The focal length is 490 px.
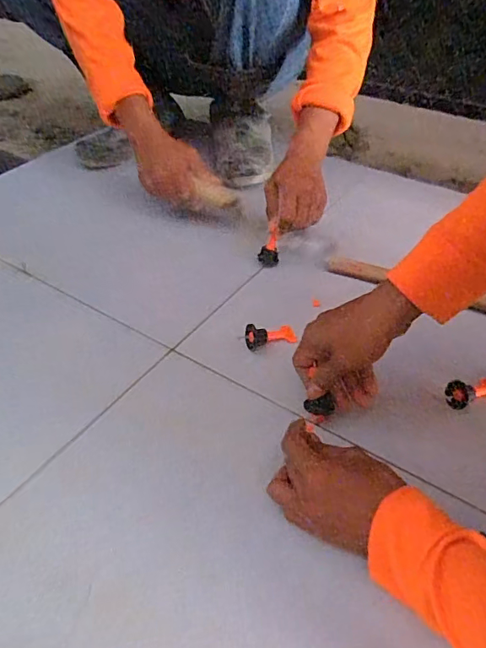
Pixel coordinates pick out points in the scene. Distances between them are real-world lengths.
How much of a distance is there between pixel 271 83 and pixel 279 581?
838mm

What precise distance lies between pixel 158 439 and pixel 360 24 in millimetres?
643

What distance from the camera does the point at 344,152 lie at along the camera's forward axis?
46.08 inches

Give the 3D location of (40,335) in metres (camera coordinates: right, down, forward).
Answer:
(-0.260, 0.018, 0.656)

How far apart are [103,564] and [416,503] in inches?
10.84

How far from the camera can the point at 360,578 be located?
0.416m

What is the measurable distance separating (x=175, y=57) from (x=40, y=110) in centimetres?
66.1

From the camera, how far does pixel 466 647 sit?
0.317 metres

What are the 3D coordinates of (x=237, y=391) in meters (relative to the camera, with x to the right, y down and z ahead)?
(-0.003, 0.081, 0.571)

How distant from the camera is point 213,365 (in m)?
0.600

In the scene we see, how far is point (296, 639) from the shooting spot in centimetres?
39.0

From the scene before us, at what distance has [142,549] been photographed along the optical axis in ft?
1.468

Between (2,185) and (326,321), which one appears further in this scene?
(2,185)

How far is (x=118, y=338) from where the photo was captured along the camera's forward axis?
25.89 inches

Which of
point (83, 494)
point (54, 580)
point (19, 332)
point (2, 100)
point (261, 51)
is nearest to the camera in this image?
point (54, 580)

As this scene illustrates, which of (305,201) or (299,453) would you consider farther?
(305,201)

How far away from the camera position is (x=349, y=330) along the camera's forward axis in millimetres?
471

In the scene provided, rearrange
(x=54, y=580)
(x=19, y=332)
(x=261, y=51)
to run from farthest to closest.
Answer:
(x=261, y=51)
(x=19, y=332)
(x=54, y=580)

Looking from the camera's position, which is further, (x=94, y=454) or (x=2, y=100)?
(x=2, y=100)

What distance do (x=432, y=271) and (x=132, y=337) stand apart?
1.282ft

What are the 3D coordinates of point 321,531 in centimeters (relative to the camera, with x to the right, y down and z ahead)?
(7.4, 18.9, 43.6)

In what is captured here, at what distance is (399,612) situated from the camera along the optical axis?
392 mm

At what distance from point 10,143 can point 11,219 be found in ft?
2.102
